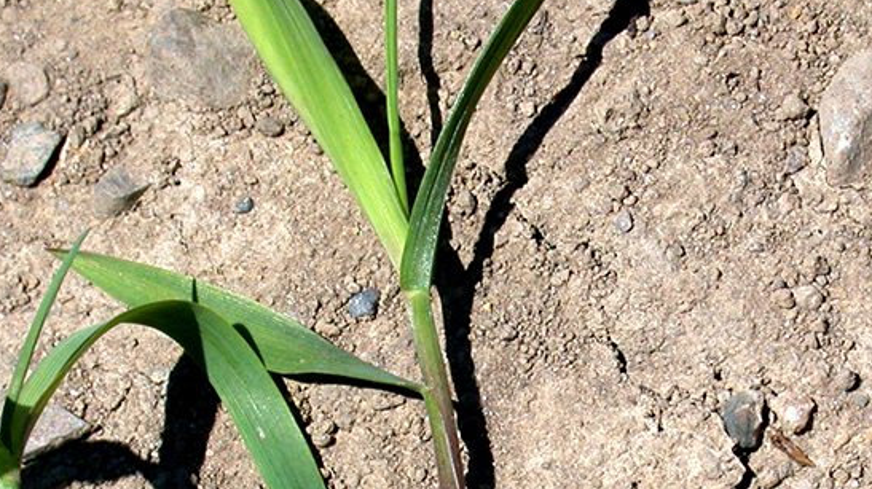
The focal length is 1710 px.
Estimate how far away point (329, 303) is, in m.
0.196
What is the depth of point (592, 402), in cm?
19.3
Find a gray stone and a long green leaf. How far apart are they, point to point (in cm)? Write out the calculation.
Gray stone: pixel (856, 112), depth ≈ 19.6 cm
Long green leaf: pixel (243, 314), depth ≈ 19.1 cm
Offset in the image plane ≈ 7.3 cm
Depth offset = 19.6 − 19.1 = 0.5 cm
Straight-line distance = √(offset in the image plane² + depth offset²) = √(7.3² + 0.5²) = 7.3 cm
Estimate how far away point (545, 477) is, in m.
0.193
